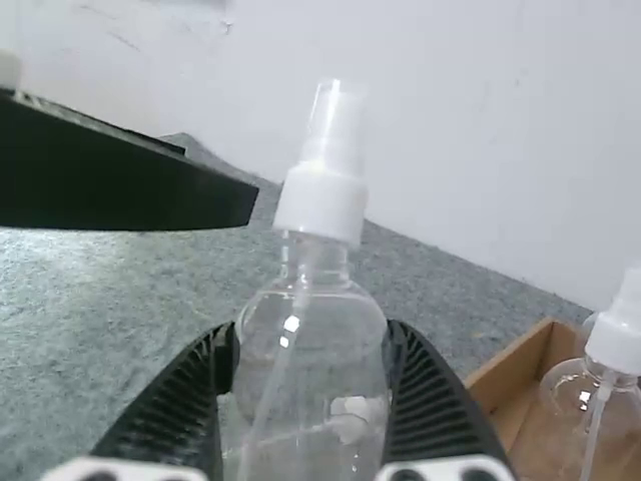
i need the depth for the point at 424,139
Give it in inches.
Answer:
about 19.0 in
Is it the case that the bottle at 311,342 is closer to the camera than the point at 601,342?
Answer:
yes
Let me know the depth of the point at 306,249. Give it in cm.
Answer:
about 10.8 cm
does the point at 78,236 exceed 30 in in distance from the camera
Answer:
no
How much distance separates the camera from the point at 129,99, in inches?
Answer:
about 30.8 in
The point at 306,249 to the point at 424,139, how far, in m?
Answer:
about 0.405 m
